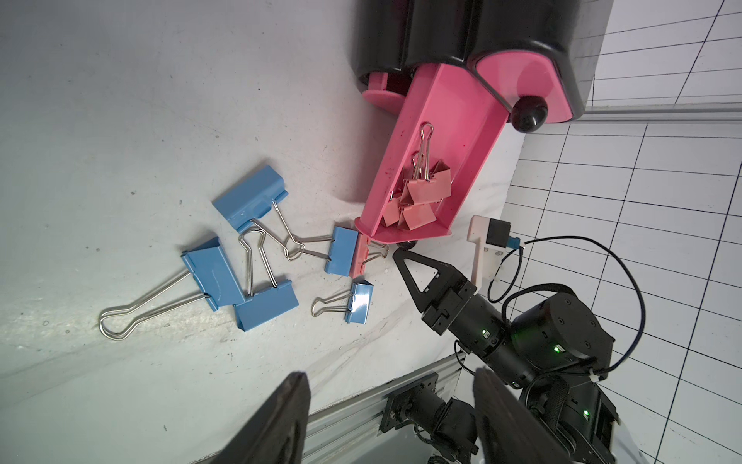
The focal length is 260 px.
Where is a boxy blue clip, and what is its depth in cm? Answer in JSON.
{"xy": [245, 203], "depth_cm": 20.3}
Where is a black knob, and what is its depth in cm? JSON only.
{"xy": [529, 113], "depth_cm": 23.3}
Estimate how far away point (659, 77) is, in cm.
56.9
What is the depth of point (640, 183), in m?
0.647
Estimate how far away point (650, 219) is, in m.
0.626
